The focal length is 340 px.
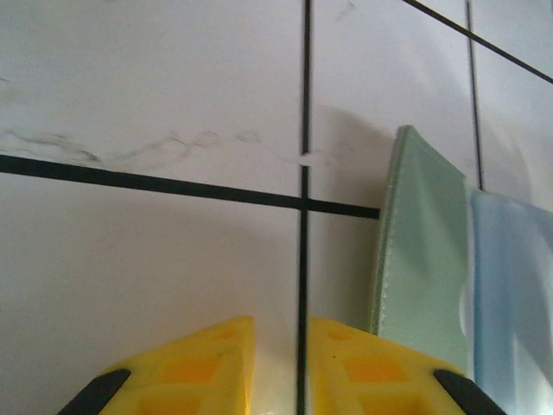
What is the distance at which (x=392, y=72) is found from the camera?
0.462ft

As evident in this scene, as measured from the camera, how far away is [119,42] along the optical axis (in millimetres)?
90

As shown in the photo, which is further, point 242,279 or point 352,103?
point 352,103

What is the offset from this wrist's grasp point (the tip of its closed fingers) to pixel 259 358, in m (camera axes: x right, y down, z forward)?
(-0.006, 0.008, 0.003)

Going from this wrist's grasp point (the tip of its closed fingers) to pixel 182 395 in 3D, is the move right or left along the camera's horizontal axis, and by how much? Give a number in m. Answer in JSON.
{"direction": "left", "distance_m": 0.017}

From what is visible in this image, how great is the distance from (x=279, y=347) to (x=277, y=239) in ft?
0.105

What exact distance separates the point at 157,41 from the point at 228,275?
68 millimetres

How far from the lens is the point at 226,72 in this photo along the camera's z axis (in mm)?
104

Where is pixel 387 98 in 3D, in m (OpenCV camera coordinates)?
(0.045, -0.045, 0.137)

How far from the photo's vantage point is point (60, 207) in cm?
7.8

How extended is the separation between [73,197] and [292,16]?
0.304ft

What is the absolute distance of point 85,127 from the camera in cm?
8.3

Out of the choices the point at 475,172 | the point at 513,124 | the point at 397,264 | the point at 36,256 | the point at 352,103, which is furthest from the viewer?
the point at 513,124

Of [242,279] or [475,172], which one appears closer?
[242,279]

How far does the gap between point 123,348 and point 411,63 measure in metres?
0.151

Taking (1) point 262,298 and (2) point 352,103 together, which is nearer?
(1) point 262,298

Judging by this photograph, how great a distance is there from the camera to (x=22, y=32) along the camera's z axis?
0.079 meters

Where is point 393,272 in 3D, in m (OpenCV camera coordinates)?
(0.033, 0.018, 0.095)

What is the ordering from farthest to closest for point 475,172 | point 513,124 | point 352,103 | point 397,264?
point 513,124, point 475,172, point 352,103, point 397,264

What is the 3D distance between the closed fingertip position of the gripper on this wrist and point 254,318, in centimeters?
0.9

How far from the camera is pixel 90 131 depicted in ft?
0.274

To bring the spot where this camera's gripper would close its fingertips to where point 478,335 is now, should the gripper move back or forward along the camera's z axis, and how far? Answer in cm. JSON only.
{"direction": "forward", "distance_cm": 3.4}

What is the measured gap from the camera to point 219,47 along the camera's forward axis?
104mm

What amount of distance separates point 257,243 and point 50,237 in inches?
2.05

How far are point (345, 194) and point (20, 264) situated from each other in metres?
0.094

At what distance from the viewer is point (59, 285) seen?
7.6 cm

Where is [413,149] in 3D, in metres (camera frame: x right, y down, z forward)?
(0.042, -0.018, 0.103)
